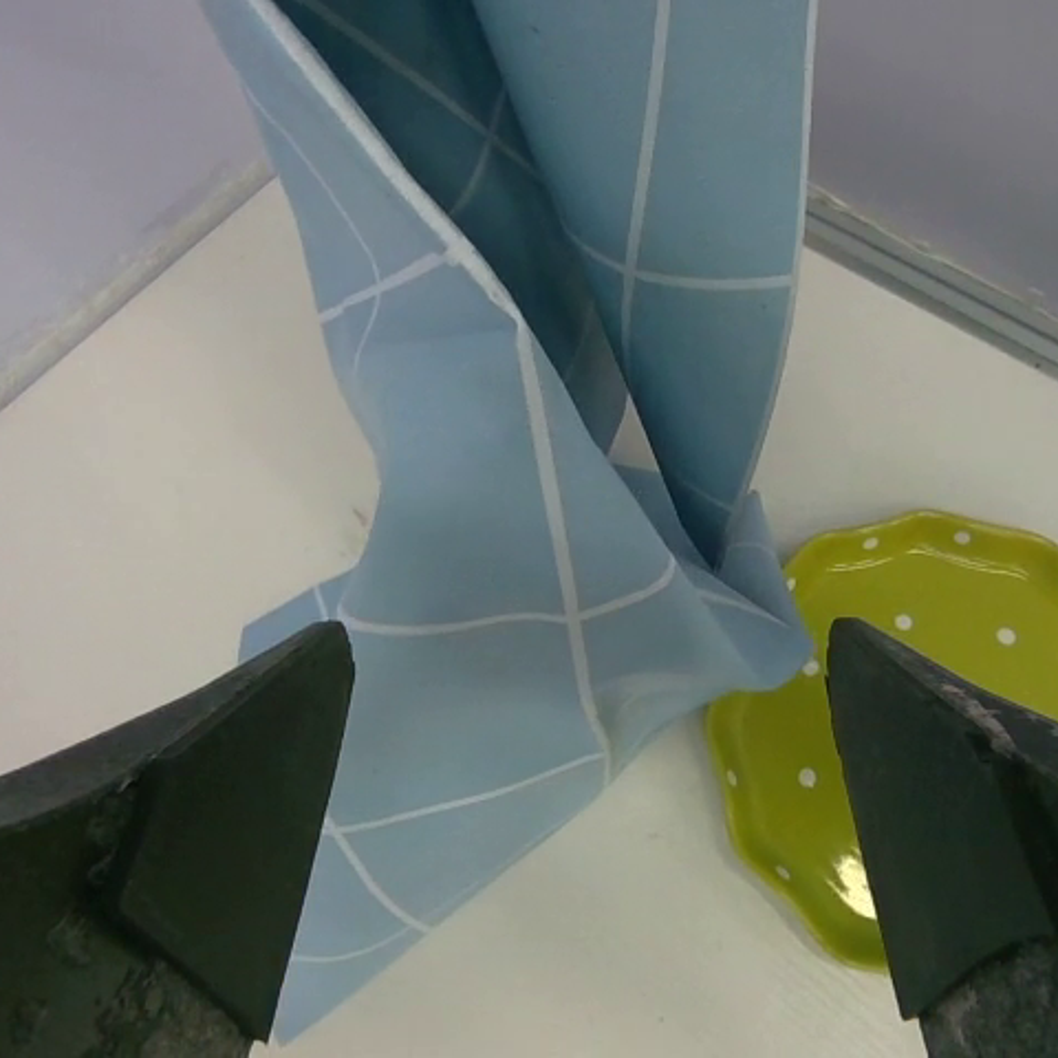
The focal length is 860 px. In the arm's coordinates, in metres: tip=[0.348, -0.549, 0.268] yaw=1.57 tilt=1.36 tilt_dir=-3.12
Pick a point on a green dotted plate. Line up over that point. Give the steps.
Green dotted plate: at (992, 600)
Going straight down, the gripper lands at: (654, 832)
Gap right in the image ≈ 0.153 m
Gap up in the image ≈ 0.090 m
Image right, in the arm's axes = (cos(yaw), sin(yaw)) = (cos(1.57), sin(1.57)) = (0.001, 1.000)
Image up, in the arm's axes = (-sin(yaw), cos(yaw)) = (-1.000, 0.001)
Move = gap right × image right + gap up × image up = 0.153 × (0.001, 1.000) + 0.090 × (-1.000, 0.001) = (-0.090, 0.153) m
New position = tip + move = (0.348, -0.549) + (-0.090, 0.153) = (0.258, -0.396) m
Length of the move = √((-0.090)² + 0.153²) = 0.178 m
Lined up to begin with (within 0.02 m)? 0.178 ≥ 0.02, so no
